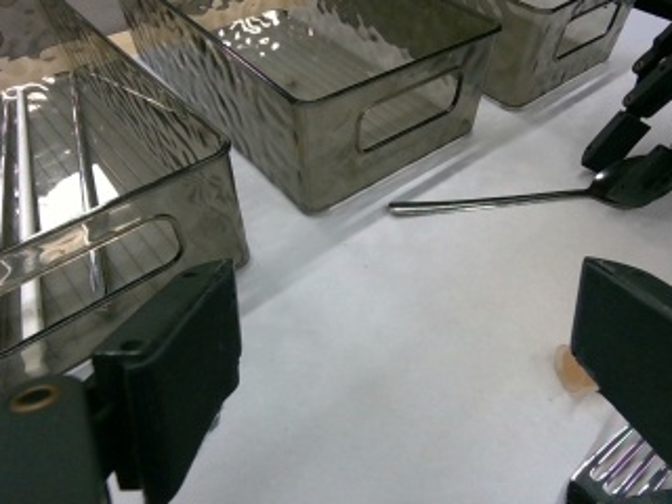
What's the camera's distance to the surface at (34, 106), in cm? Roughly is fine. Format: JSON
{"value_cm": 35}
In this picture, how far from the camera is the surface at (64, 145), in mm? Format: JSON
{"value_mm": 314}
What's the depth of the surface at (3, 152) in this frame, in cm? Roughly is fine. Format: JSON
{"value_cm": 31}
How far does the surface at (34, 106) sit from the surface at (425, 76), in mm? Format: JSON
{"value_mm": 283}
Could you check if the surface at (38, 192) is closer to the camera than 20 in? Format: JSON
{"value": true}
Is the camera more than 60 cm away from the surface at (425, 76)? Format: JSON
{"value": false}
